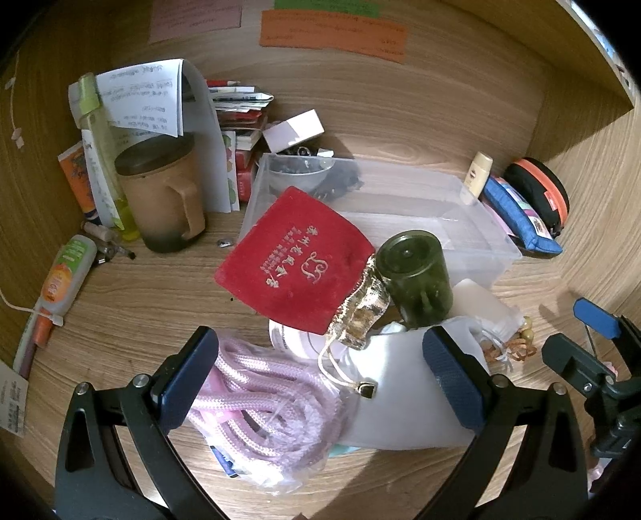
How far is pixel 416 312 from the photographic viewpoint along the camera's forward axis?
0.450 feet

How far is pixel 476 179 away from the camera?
0.347 meters

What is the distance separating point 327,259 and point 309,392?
7.5cm

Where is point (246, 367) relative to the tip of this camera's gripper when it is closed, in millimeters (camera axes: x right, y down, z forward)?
(-46, 35, 10)

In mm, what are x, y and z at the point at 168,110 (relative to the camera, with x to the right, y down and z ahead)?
(-123, -120, 144)

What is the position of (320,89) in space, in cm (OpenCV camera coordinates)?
(0.0, -24.2, 29.3)

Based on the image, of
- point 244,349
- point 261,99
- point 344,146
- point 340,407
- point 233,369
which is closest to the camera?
point 340,407

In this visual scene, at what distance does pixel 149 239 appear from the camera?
21.8cm

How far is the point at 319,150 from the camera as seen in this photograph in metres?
0.312

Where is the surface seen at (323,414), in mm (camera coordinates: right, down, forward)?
(2, 80, 108)

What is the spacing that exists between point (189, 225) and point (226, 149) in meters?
0.106

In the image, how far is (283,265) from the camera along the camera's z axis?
0.441ft

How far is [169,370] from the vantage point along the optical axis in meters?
0.068

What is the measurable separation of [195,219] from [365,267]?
15.1 cm

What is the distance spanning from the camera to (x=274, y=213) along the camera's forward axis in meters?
0.145

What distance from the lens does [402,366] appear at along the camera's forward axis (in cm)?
11.7

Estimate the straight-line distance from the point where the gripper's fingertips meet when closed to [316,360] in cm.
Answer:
2.4

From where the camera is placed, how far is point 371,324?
0.451 ft

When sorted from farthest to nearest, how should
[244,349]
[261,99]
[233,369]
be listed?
1. [261,99]
2. [244,349]
3. [233,369]

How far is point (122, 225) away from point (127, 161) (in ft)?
0.330

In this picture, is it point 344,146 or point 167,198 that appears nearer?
point 167,198

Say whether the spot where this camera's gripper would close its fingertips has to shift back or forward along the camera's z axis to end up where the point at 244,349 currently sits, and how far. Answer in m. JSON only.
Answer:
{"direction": "forward", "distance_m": 0.033}

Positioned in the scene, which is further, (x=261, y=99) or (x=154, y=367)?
(x=261, y=99)

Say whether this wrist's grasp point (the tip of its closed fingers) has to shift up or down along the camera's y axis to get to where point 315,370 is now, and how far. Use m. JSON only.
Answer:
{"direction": "down", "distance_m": 0.028}

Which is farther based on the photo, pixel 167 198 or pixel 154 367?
pixel 167 198

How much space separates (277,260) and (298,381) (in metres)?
0.070

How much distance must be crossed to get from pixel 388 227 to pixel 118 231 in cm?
35.2
